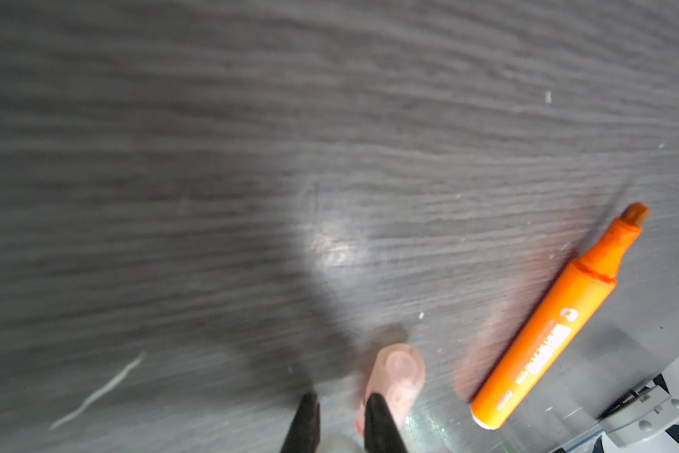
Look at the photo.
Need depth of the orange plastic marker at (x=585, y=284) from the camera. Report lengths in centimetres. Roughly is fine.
About 11 centimetres
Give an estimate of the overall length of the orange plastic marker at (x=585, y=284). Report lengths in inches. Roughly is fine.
About 5 inches
